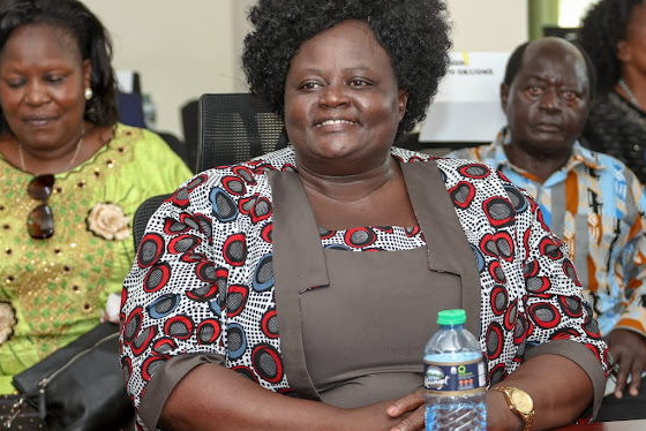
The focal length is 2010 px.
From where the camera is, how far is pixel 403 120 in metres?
4.14

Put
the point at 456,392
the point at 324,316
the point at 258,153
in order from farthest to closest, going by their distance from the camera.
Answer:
1. the point at 258,153
2. the point at 324,316
3. the point at 456,392

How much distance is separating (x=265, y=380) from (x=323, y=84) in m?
0.62

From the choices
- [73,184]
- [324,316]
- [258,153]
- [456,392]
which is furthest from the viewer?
[73,184]

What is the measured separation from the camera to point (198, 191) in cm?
355

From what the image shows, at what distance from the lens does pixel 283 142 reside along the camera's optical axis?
4253 mm

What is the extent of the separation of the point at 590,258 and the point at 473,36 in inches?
137

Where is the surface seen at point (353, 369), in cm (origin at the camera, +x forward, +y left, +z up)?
(333, -5, -26)

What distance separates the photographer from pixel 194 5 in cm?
1305

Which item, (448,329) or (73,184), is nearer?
(448,329)

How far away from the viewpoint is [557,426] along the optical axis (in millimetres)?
3126

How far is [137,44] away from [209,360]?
386 inches

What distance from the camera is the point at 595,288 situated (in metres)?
5.17

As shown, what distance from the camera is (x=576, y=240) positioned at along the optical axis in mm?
5247

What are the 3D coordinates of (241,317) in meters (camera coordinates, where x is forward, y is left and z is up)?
(3.35, 0.14, -0.17)

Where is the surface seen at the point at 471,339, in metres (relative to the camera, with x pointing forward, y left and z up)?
(2.78, -0.20, -0.17)

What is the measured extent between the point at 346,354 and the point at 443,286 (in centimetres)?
21

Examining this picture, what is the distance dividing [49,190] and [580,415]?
2.02 meters

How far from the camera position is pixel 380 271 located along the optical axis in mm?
3355

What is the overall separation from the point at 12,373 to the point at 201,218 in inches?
58.1

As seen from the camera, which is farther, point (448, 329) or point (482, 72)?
point (482, 72)

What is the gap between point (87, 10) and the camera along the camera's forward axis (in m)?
5.38

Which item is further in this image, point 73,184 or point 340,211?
point 73,184
